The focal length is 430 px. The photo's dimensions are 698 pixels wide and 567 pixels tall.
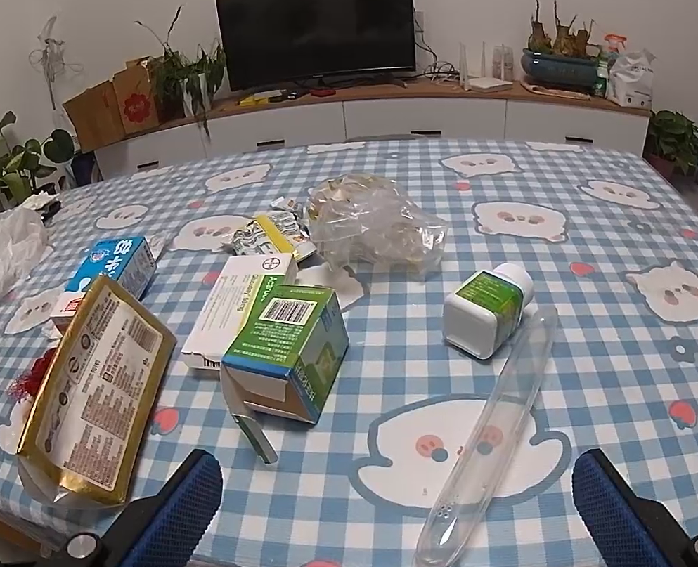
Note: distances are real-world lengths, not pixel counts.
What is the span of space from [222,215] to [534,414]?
0.42 metres

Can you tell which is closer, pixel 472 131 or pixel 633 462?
pixel 633 462

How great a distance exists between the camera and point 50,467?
193 mm

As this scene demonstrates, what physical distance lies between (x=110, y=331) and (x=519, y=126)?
1489 mm

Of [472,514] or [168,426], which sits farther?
[168,426]

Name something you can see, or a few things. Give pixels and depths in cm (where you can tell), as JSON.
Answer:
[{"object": "green label", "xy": [490, 301], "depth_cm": 26.7}, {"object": "flat white tablet box", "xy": [240, 307]}, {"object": "clear plastic tube", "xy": [490, 431]}, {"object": "open green box", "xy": [287, 347], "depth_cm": 24.8}, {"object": "crumpled clear bag", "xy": [377, 225]}]

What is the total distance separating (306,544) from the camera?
19.7 cm

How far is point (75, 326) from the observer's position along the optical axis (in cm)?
25.0

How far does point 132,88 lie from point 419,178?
1.49 meters

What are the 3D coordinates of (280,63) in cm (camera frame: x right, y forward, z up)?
(-28.4, 151.2, 85.2)

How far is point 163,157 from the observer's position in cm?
164.5

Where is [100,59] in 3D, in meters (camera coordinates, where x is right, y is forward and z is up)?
(-1.195, 1.607, 1.084)

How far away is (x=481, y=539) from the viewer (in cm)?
18.5

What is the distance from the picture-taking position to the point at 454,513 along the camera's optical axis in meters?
0.20

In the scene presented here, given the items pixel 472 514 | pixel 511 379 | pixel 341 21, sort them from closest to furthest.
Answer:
pixel 472 514, pixel 511 379, pixel 341 21

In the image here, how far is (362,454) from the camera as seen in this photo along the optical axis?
0.782ft

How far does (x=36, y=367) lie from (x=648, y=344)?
0.50m

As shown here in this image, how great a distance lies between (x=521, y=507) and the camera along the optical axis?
0.20 metres
